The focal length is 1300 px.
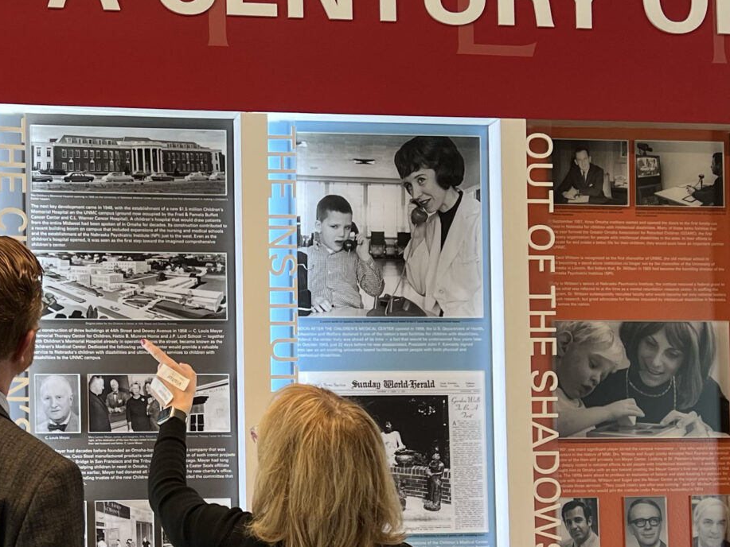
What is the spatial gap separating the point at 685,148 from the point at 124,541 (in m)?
1.75

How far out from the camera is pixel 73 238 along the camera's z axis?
9.91 ft

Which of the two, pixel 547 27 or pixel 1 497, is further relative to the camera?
pixel 547 27

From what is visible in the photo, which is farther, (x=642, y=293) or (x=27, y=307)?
(x=642, y=293)

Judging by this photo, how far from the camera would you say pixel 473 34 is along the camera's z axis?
3360mm

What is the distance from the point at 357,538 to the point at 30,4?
4.97 ft

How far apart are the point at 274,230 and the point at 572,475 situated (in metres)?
0.97

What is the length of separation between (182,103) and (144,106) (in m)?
0.09

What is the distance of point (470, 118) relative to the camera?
3.33 metres

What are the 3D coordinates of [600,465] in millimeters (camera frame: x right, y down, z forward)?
(580, 486, 3344)

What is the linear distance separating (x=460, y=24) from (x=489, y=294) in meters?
0.67

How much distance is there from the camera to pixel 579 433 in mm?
3340

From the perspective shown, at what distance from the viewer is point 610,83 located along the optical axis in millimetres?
3460

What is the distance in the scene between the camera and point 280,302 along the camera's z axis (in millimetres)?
3127

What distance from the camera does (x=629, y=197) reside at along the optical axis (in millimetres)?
3469

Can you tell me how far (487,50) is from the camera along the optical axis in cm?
337

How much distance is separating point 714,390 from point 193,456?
1352 mm

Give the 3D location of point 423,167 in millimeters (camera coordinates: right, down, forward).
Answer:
(135, -256, 3314)

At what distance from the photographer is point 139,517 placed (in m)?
3.00

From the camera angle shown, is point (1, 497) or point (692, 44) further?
point (692, 44)

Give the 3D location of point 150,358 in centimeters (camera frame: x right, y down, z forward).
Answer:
(-51, 20, 305)
